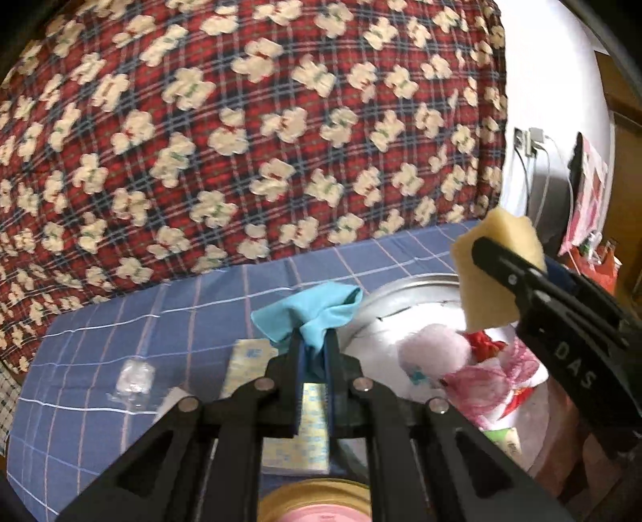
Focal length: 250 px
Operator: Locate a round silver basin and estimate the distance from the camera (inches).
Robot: [401, 297], 12 inches
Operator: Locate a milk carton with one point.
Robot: not in the image
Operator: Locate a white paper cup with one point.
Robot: not in frame
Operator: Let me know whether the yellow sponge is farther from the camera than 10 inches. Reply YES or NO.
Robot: NO
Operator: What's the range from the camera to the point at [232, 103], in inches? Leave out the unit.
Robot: 11
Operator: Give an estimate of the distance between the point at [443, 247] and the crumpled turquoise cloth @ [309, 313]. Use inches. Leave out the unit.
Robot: 18
